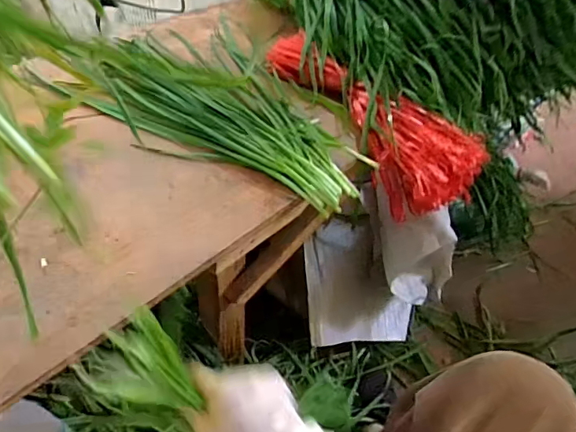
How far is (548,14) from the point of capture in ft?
2.034

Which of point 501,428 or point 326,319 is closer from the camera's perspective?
point 501,428

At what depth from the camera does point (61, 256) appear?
456 millimetres

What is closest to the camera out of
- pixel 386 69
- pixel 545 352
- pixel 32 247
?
pixel 32 247

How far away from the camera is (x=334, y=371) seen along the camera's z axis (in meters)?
0.826

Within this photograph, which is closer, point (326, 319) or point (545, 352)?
point (326, 319)

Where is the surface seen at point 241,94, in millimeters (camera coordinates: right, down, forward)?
(-61, -160, 624)

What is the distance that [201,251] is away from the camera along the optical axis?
476mm

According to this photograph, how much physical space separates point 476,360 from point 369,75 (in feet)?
1.214

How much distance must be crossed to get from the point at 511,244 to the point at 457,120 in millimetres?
484

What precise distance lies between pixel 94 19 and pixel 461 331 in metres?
1.152

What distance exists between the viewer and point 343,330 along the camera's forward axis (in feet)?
2.640

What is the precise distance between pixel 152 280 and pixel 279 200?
0.532 ft

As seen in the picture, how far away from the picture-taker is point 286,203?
1.706ft

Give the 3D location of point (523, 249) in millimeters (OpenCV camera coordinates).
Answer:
(483, 70, 976)

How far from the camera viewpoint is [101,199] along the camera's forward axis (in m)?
0.501

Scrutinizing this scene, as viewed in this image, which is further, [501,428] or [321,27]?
[321,27]

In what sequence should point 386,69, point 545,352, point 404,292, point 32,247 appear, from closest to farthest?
point 32,247 → point 386,69 → point 404,292 → point 545,352

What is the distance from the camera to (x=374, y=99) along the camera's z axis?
599 millimetres

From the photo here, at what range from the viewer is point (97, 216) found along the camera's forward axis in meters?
0.489

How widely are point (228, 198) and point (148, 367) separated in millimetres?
205

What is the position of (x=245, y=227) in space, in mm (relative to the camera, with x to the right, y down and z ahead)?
(-46, 13, 499)
